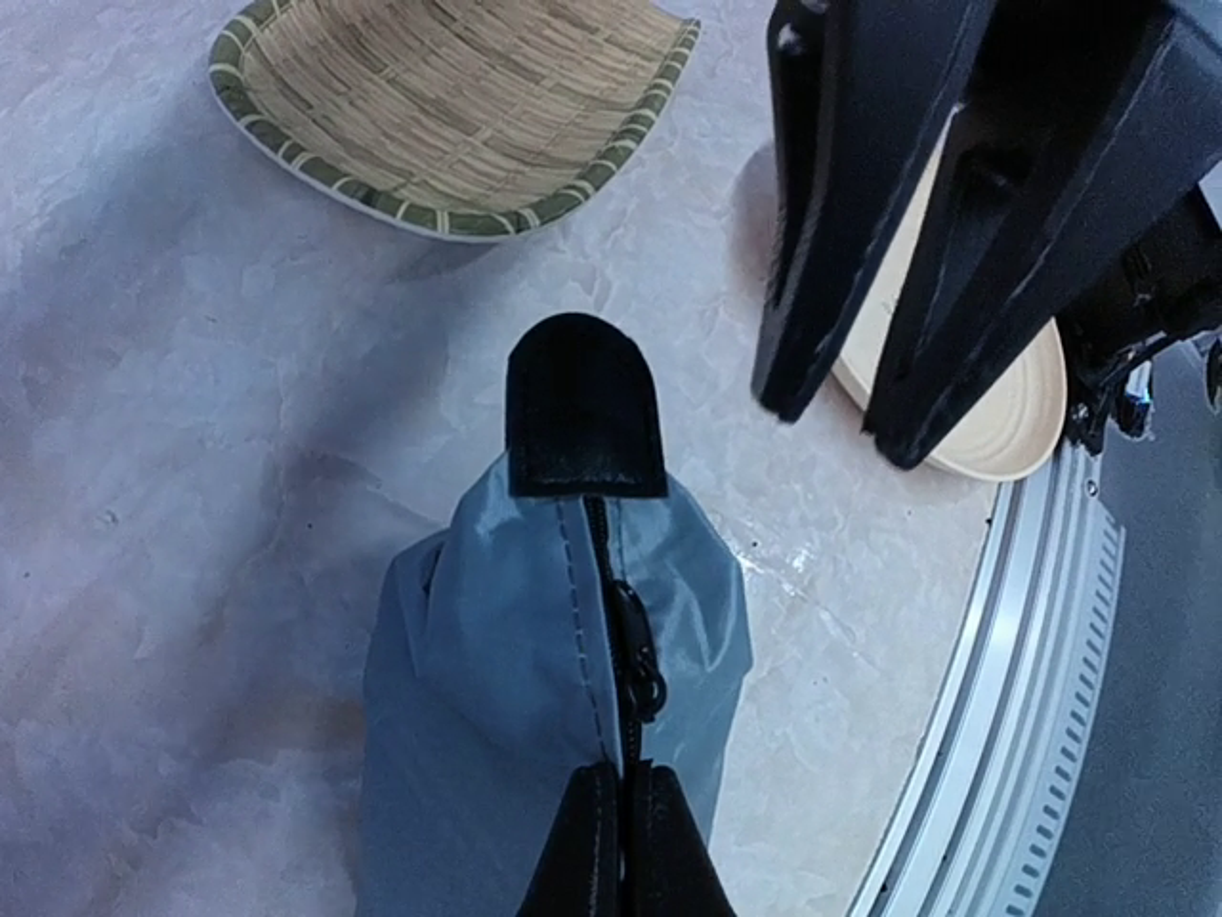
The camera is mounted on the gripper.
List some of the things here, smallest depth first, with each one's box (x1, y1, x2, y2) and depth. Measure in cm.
1. blue zippered pouch: [359, 315, 750, 917], 10.0 cm
2. woven bamboo basket: [210, 0, 699, 241], 24.7 cm
3. beige plate: [832, 168, 1067, 481], 31.9 cm

